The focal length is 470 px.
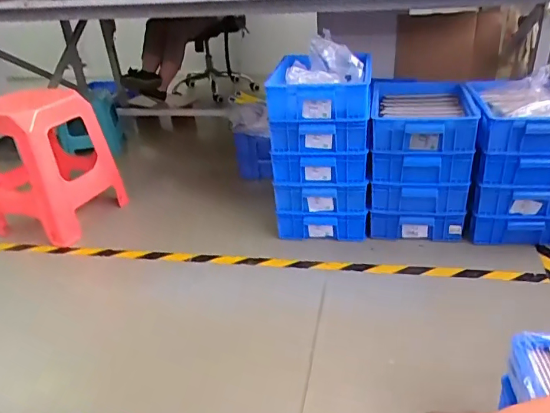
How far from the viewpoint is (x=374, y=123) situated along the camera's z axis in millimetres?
1299

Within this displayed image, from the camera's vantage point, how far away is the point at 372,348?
131.0 centimetres

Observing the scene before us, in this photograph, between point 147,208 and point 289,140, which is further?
point 147,208

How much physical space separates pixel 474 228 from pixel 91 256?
3.883 feet

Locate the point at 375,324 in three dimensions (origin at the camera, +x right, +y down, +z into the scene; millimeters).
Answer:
(283, 333, 1308)

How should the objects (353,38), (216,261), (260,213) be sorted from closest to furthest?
1. (216,261)
2. (260,213)
3. (353,38)

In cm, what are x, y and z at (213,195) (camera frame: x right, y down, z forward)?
(-22.7, -4.0, 174.6)

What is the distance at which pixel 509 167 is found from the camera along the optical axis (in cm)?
130.5

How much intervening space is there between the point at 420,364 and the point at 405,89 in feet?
2.82

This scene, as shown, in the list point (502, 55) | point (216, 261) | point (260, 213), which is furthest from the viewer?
point (502, 55)

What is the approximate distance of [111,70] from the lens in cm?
251.0

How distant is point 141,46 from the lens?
2239mm

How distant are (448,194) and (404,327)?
410mm

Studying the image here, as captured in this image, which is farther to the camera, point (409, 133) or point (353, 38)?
point (353, 38)

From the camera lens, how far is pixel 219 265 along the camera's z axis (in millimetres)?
1415

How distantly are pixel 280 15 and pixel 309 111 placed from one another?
17.31 inches

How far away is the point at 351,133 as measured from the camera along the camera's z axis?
1.32 m

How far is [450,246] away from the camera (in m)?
1.41

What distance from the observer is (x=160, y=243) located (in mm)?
1708

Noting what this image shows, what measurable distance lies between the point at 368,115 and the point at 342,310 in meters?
0.55

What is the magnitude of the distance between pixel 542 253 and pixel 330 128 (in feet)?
2.39

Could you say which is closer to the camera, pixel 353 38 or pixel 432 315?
pixel 432 315

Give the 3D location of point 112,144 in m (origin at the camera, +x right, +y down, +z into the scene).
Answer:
(-0.709, -0.272, 2.088)
